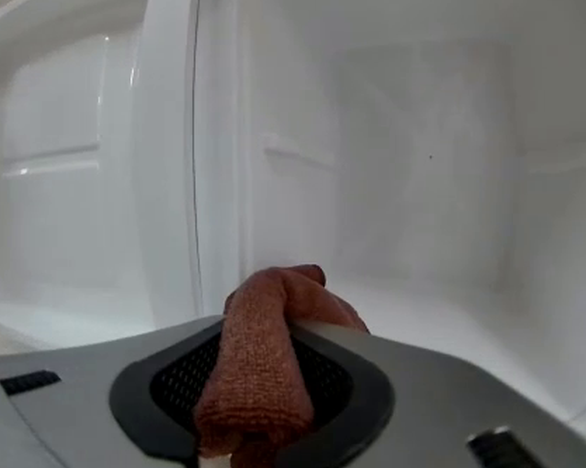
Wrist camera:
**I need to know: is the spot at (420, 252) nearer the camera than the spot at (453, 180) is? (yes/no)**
no

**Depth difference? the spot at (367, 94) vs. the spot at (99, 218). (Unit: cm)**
That's about 7.1cm.

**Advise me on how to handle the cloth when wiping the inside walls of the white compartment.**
Grip it firmly, press lightly.

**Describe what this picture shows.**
A gripper holds a piece of soft fabric in front of a glossy white compartment, with a white panel that looks like an open door on the left.

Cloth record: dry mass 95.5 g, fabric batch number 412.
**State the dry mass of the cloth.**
95.5 g

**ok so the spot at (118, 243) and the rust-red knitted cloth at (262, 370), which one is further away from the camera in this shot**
That's the spot at (118, 243).

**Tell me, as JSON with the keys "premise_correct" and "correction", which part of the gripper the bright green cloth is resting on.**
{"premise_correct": false, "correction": "The cloth is reddish-brown, not bright green; it lies over the black, mesh-textured middle of the gripper."}

